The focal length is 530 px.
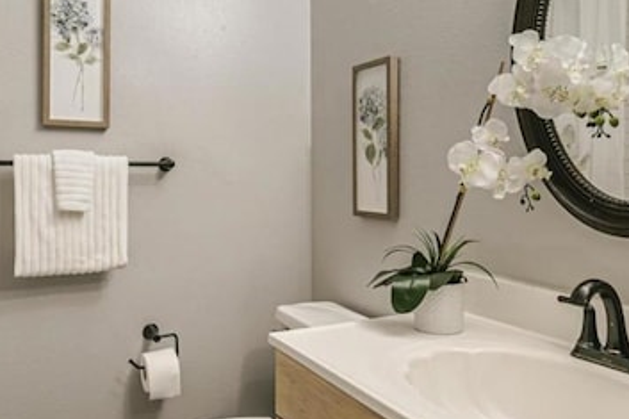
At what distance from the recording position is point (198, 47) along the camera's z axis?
188 cm

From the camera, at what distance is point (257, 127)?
202cm

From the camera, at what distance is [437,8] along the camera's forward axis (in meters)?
1.49

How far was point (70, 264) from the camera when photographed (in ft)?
5.31

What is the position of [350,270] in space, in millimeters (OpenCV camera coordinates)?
(121, 214, 1935)

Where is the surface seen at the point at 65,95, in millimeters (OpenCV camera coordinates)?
(-812, -371, 1637)

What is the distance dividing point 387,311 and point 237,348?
629 millimetres

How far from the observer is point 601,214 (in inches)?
43.1

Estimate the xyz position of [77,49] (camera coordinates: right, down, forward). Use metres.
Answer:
(-0.78, -0.53, 1.65)

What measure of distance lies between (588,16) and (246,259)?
1.36 meters

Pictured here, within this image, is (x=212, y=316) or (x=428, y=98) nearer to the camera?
(x=428, y=98)

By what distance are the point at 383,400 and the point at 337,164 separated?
1212 millimetres

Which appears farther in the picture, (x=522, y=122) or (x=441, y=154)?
(x=441, y=154)

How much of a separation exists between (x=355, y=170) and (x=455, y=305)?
74cm

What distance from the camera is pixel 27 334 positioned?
5.40 feet

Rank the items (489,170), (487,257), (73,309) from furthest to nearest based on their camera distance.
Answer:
(73,309)
(487,257)
(489,170)

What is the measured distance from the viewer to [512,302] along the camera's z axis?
4.21ft

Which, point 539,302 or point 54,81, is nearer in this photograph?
point 539,302

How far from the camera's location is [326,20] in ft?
6.54

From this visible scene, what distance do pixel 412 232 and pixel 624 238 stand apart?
622 millimetres

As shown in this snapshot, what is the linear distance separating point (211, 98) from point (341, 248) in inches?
28.9

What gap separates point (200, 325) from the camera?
194 centimetres

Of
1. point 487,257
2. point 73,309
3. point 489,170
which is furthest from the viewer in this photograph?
point 73,309
